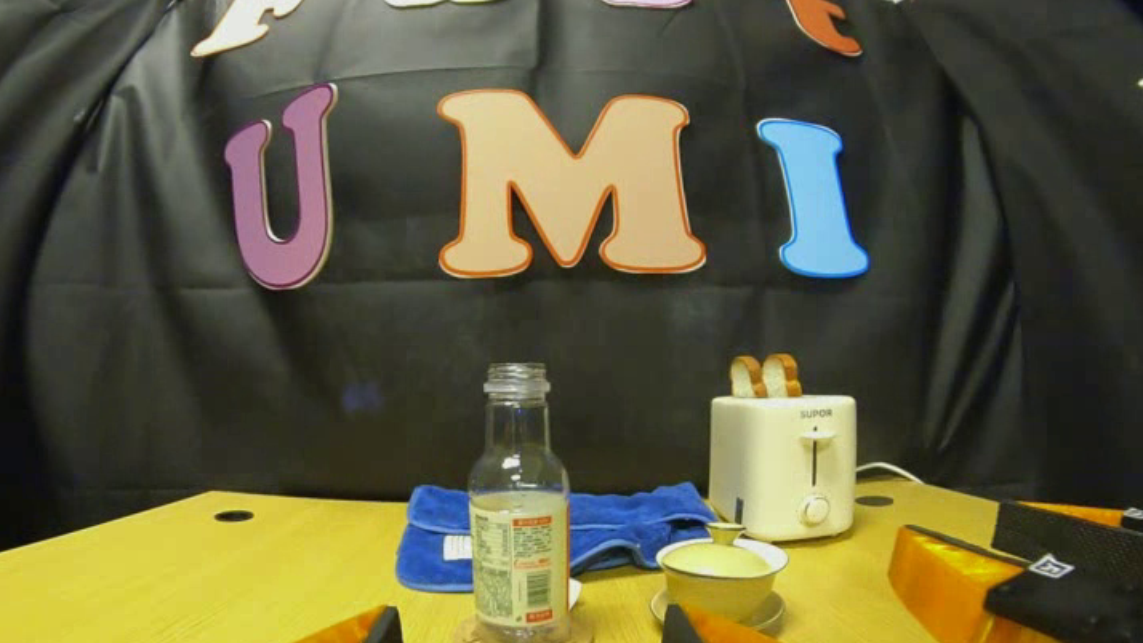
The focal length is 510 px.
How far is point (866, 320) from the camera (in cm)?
63.0
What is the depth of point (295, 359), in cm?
64.7
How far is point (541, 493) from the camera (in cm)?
27.1
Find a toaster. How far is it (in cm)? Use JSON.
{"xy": [780, 485], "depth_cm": 44.0}
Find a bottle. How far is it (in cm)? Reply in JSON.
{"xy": [516, 474], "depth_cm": 27.4}
